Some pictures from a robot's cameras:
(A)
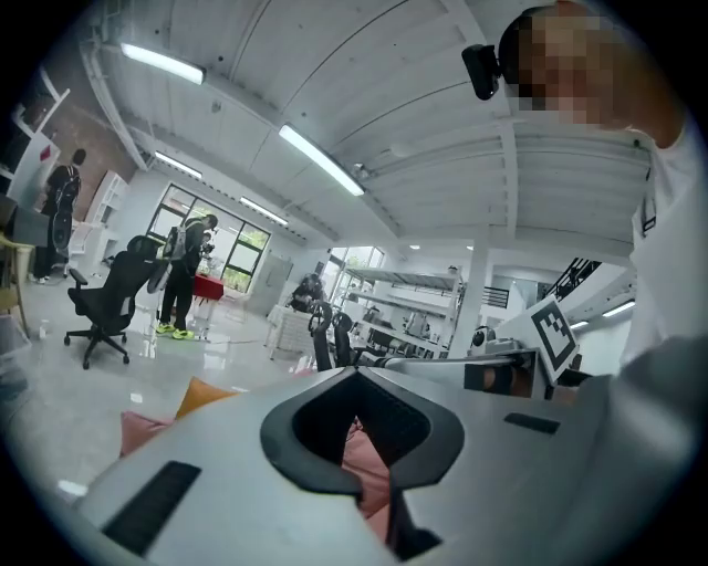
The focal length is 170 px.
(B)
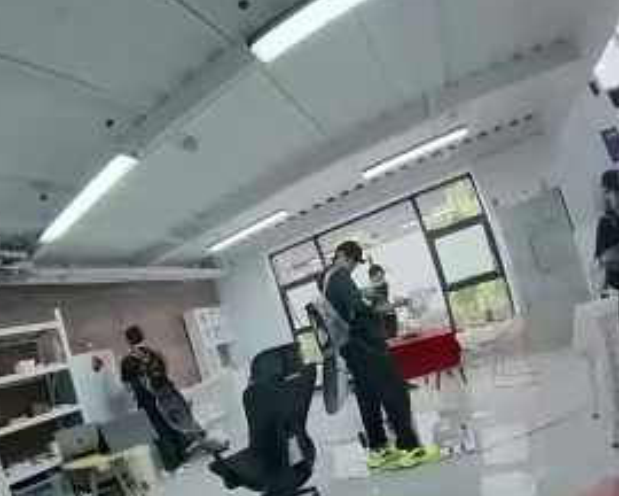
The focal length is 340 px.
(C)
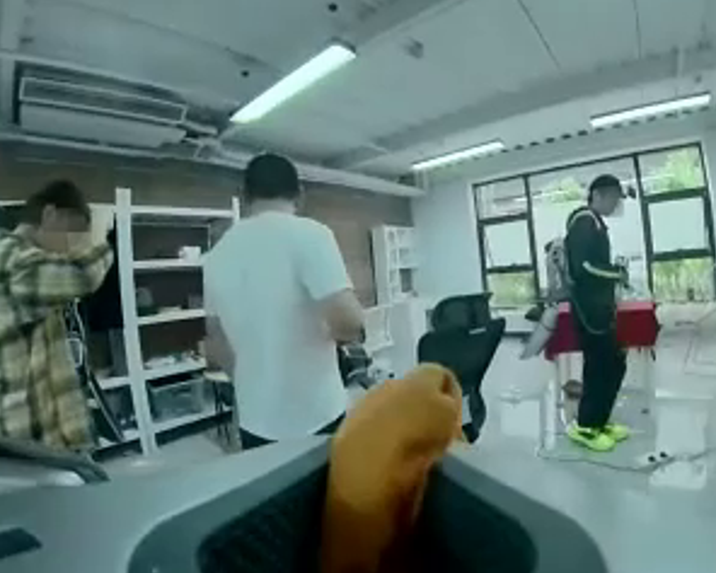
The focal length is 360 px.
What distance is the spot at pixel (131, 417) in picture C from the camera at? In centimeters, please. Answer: 254 cm
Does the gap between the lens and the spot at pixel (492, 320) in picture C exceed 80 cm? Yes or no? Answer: yes
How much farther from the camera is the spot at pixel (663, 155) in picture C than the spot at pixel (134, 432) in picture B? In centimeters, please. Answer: 204 cm
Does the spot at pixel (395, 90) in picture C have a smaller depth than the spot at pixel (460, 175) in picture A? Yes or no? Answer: no
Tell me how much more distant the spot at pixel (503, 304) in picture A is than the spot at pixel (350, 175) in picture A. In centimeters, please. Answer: 388 cm
